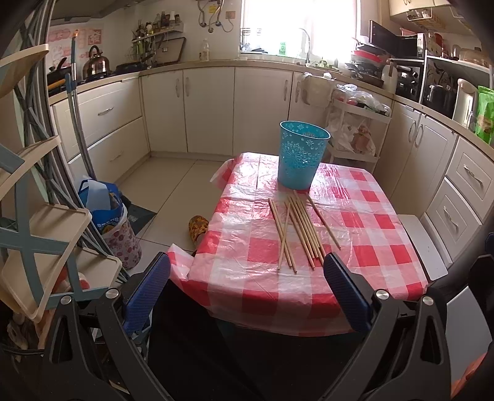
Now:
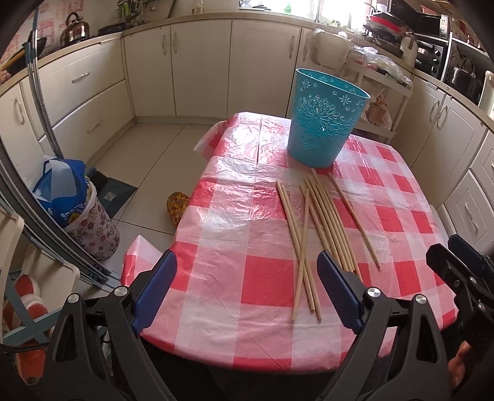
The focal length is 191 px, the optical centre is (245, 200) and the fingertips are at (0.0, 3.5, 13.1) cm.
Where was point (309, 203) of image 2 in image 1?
[290, 211]
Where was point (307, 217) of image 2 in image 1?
[288, 219]
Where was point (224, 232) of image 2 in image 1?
[237, 225]
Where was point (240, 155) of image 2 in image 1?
[245, 183]
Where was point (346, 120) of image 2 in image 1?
[312, 155]
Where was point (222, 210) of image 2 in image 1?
[235, 214]
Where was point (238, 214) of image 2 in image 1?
[245, 216]
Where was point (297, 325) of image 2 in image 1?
[281, 274]
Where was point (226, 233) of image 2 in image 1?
[238, 226]
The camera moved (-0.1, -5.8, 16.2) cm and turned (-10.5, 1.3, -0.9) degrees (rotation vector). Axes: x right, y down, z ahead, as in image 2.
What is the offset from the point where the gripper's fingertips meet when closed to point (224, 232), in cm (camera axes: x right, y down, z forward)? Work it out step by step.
In image 1: (237, 225)
Lens distortion: small
With the camera's turn undone = (237, 225) rotated by (10.5, -1.3, 0.9) degrees = (233, 190)
Parallax in y = 190 - 232 = -42 px
Pixels from centre = 190 - 200 = -10 px
Depth = (focal length * move down - pixels from centre * move ahead) / parallax = (191 * (-5.8) - (-10) * 16.2) / (-42) = (-1107.8 - (-162)) / (-42) = -945.8 / (-42) = 22.5 cm
Right of the camera = (x - centre x) * depth / focal length = (224 - 245) * 22.5 / 191 = -2.5 cm
Down from the camera = (y - centre y) * depth / focal length = (232 - 200) * 22.5 / 191 = 3.8 cm
From the fingertips = (right, down, depth) - fingertips = (-2.5, 3.8, 22.5) - (0.0, 3.5, 13.1) = (-2.5, 0.3, 9.4) cm
Between the fingers? no
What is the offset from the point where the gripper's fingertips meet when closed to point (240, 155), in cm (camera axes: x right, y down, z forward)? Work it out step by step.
In image 1: (245, 183)
Lens distortion: small
With the camera's turn undone = (245, 183) rotated by (10.5, -1.3, 0.9) degrees = (241, 147)
Parallax in y = 147 - 155 = -8 px, too small to triangulate
Depth by eye ~ 33.2 cm
Right of the camera ~ -0.9 cm
Down from the camera ~ -8.1 cm
From the fingertips = (right, down, depth) - fingertips = (-0.9, -8.1, 33.2) - (0.0, 3.5, 13.1) = (-0.9, -11.6, 20.1) cm
Between the fingers? no
